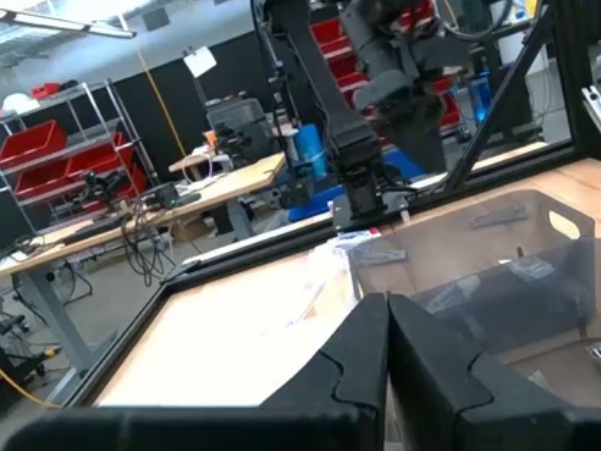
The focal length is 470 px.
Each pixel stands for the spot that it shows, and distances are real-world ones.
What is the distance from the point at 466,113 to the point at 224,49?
2.308 metres

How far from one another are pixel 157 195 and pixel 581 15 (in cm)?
206.0

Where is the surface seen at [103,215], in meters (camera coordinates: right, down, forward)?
(-1.044, -0.051, 2.594)

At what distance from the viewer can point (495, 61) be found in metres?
3.694

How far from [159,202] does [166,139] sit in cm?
249.6

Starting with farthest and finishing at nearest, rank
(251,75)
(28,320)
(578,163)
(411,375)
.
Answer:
(251,75) → (28,320) → (578,163) → (411,375)

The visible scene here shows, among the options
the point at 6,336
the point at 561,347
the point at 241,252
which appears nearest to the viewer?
the point at 561,347

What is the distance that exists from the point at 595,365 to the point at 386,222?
17.56 inches

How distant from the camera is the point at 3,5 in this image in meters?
3.926

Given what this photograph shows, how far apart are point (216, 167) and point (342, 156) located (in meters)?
2.459

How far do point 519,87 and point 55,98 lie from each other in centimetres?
464.0

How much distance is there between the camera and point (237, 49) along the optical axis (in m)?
4.351

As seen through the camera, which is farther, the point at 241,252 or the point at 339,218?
the point at 241,252

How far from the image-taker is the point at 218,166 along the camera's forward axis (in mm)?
3106

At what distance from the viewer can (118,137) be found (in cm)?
462.8

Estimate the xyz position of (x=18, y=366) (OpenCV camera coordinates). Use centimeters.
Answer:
(-169.4, 85.5, 294.5)

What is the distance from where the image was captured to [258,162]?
2.667 m

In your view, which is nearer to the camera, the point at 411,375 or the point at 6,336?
the point at 411,375

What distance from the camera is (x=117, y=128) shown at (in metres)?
4.601

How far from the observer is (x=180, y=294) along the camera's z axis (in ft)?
2.599

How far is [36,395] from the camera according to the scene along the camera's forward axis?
2838 mm

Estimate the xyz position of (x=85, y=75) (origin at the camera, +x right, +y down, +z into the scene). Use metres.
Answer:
(-1.989, -1.395, 4.584)

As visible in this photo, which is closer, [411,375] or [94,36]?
[411,375]
